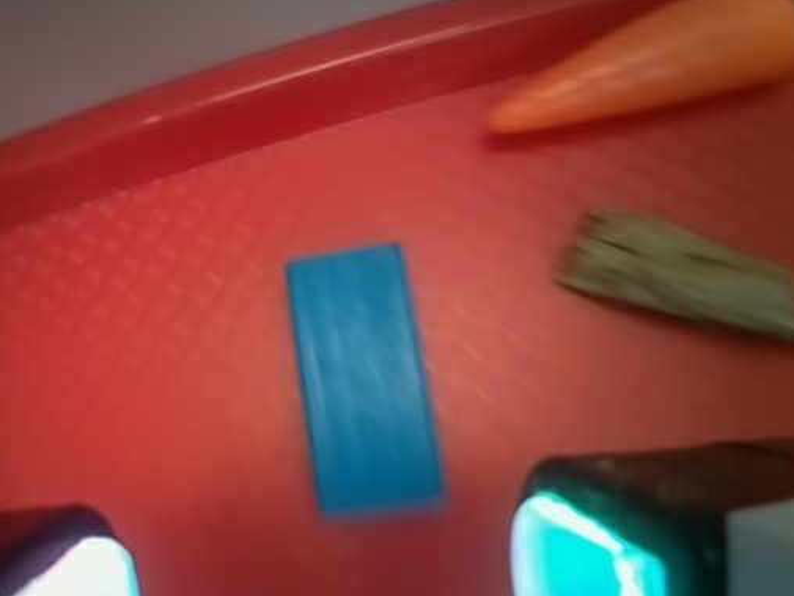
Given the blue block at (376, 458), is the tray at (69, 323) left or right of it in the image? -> left
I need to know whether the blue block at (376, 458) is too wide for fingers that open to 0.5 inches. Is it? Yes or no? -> yes
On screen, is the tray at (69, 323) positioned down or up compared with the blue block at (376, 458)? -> up
